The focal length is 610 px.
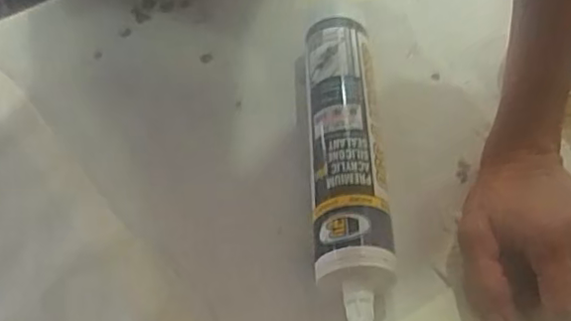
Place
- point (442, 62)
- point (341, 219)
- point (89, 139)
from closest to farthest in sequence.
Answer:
point (341, 219), point (89, 139), point (442, 62)

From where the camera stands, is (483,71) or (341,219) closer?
(341,219)

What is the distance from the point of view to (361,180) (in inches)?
14.36

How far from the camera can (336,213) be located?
35.4cm

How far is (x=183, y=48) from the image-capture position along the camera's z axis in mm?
495

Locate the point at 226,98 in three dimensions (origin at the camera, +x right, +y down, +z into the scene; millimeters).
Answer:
(-41, -44, 464)

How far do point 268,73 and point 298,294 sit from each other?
0.185m

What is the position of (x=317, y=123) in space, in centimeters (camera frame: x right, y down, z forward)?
(2.2, -2.3, 40.2)

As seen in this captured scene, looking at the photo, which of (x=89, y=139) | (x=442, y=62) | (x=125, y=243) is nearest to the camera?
(x=125, y=243)

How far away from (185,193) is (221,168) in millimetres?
31

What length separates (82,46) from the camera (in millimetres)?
494

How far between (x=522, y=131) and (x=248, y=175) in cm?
18.3

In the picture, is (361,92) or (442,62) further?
(442,62)

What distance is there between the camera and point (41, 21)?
20.13 inches

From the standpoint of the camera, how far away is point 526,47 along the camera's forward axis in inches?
14.44

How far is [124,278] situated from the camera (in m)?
0.380

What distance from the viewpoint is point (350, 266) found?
13.56 inches

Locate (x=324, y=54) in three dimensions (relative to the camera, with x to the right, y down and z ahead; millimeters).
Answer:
(28, -72, 429)

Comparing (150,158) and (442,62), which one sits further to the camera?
(442,62)

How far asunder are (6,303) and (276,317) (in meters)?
0.158

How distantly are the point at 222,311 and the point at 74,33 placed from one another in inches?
10.29

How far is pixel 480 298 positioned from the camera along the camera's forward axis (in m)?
0.352

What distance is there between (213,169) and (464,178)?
174 mm
